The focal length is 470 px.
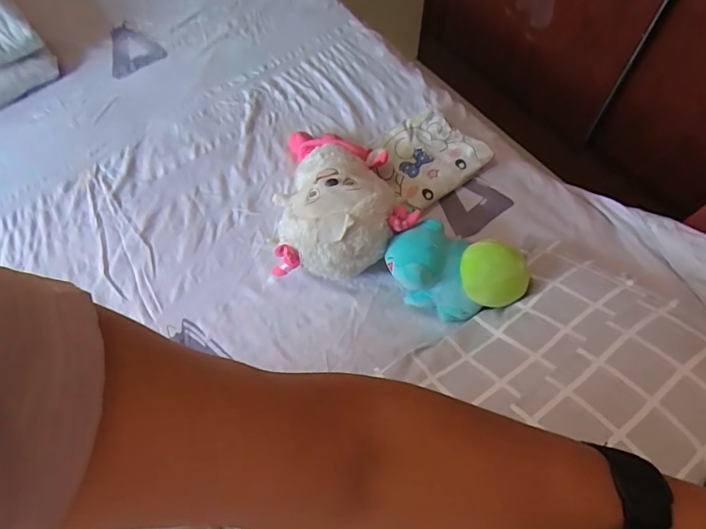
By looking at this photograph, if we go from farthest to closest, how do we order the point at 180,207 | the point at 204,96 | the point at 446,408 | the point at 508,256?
the point at 204,96 → the point at 180,207 → the point at 508,256 → the point at 446,408

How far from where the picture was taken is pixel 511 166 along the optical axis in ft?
3.16

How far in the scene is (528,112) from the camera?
161.1 centimetres

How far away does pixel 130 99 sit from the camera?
3.463 feet

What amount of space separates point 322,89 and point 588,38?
867 mm

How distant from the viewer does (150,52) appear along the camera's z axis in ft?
3.74

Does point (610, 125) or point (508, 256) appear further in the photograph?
point (610, 125)

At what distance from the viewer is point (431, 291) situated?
0.77 m

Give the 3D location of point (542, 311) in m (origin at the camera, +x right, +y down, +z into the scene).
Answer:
(0.283, 0.071, 0.704)

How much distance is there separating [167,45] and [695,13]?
1202 mm

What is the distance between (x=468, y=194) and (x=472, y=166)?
0.192 feet

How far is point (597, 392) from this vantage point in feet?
1.94

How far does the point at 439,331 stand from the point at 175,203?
0.56 metres

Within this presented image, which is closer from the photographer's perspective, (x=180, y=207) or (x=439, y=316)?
(x=439, y=316)

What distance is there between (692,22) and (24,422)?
139.9 cm

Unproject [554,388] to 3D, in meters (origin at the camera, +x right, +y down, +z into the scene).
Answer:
(0.259, 0.159, 0.607)

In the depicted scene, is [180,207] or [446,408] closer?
[446,408]

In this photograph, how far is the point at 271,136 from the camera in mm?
1010

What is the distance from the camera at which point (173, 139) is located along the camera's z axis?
101.3 centimetres

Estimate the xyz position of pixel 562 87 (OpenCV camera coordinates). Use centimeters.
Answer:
(67.2, -56.6, 151.2)

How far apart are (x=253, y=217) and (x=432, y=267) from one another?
1.195ft

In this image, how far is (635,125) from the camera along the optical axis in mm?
1317

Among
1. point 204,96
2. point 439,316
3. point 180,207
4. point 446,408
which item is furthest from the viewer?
point 204,96
